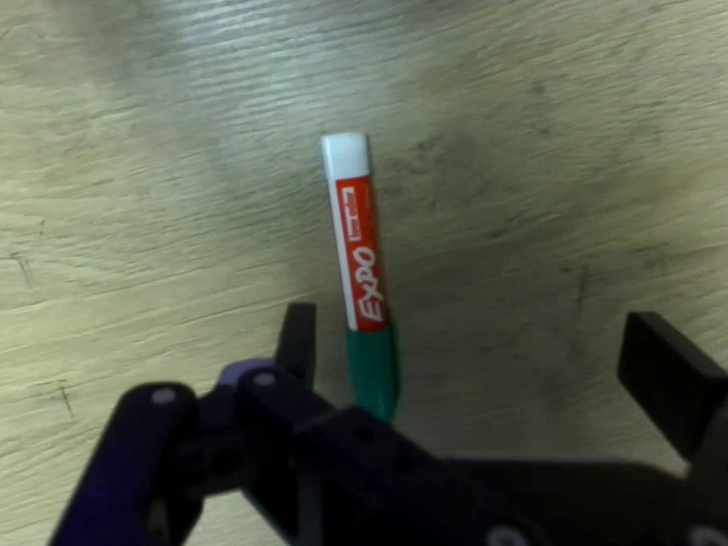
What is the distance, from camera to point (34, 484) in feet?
0.88

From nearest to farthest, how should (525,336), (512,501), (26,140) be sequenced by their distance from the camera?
(512,501), (26,140), (525,336)

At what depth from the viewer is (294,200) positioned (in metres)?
0.24

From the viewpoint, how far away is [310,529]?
10.0 cm

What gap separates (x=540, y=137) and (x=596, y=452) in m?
0.15

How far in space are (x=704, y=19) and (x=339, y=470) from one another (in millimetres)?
238

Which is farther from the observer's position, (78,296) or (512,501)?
(78,296)

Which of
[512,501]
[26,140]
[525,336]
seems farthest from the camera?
[525,336]

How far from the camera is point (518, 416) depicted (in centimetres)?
27.0

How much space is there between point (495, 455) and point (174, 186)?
0.628 ft

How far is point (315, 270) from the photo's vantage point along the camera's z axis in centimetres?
24.8

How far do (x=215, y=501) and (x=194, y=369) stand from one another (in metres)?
0.07

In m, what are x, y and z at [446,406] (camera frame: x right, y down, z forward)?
(0.038, 0.062, 0.268)

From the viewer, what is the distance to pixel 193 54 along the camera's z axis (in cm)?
22.4

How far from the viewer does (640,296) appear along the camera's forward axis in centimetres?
25.8

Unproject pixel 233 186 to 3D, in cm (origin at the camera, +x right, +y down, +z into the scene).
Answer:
(-5.4, -3.6, 23.7)

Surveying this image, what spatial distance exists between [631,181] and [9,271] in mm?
267

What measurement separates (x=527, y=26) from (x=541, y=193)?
6.7 cm

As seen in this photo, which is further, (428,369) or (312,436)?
(428,369)

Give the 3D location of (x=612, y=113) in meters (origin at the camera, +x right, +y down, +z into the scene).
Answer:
(0.102, -0.065, 0.238)

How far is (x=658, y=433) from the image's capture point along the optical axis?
27.6cm

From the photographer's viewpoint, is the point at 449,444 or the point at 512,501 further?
the point at 449,444

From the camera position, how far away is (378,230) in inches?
9.40
